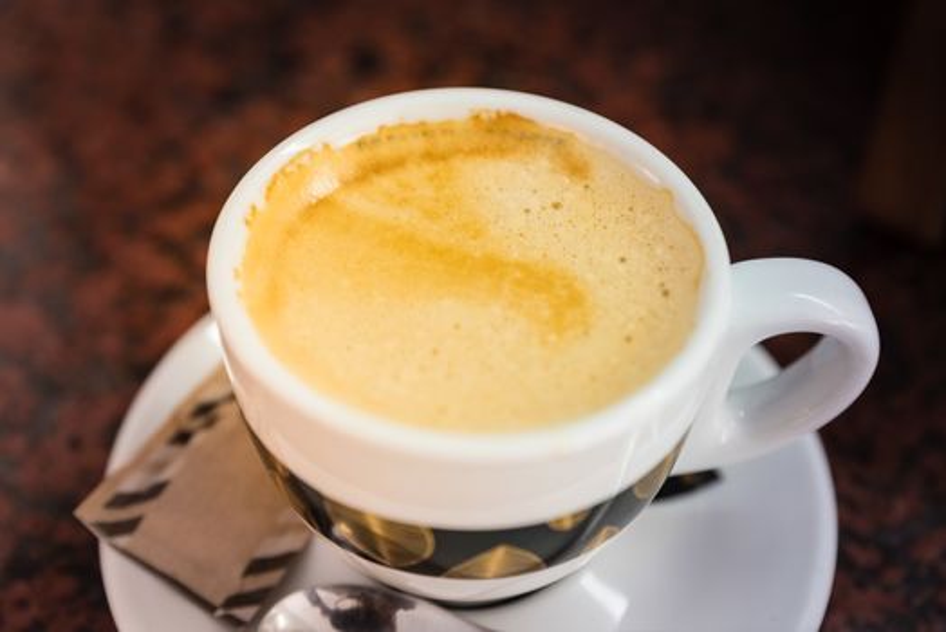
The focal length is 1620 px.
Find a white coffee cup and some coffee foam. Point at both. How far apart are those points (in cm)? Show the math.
White coffee cup: pixel (555, 468), depth: about 26.1 cm
Coffee foam: pixel (470, 275), depth: about 29.3 cm
Offset in the image plane: about 3.5 cm
Depth offset = 29.3 - 26.1 = 3.2 cm
Distance = sqrt(offset in the image plane^2 + depth offset^2) = sqrt(3.5^2 + 3.2^2) = 4.7 cm
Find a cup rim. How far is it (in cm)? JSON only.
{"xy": [448, 439], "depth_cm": 25.8}
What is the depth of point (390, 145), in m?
0.317
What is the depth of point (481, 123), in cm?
31.9
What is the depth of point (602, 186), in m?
0.308
